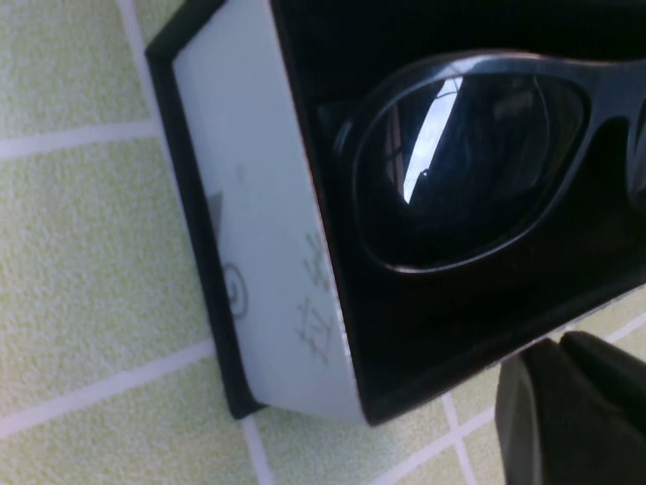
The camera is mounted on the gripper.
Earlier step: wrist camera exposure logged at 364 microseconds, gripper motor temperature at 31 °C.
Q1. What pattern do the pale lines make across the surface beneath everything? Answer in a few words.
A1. A grid of squares

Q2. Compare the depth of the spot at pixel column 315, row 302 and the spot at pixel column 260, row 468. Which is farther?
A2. The spot at pixel column 260, row 468.

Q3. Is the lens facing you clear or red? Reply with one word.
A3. Dark

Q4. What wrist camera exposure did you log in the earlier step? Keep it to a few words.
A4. 364 microseconds

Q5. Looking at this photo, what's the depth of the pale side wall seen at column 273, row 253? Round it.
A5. Around 0.10 m.

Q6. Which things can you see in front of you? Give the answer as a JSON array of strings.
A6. ["sunglasses", "black and white box", "tiled surface", "dark gripper part"]

